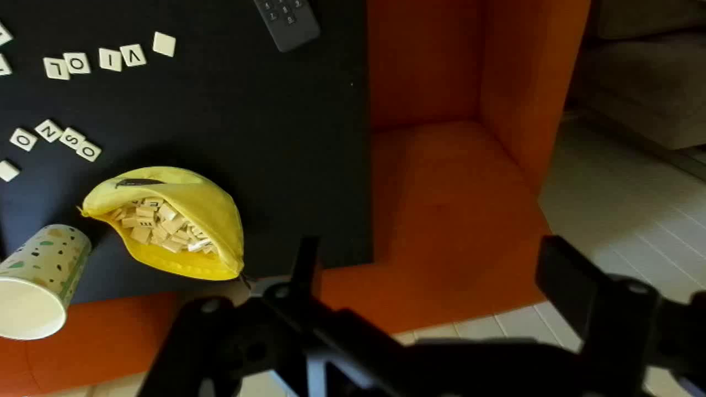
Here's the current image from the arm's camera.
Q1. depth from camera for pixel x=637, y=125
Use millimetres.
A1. Approx. 1027 millimetres.

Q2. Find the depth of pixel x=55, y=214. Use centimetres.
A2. Approx. 48.5 centimetres.

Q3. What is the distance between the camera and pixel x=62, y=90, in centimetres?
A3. Approx. 41.1 centimetres.

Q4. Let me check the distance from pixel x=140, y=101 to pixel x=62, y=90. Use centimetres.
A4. Approx. 7.3 centimetres.

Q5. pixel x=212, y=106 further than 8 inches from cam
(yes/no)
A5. Yes.

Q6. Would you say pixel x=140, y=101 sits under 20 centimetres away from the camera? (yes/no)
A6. No.

